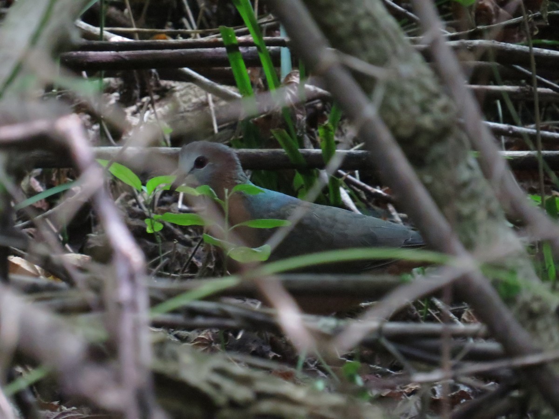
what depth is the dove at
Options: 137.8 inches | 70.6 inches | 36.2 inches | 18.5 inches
36.2 inches
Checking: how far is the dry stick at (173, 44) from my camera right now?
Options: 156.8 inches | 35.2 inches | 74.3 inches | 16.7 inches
35.2 inches
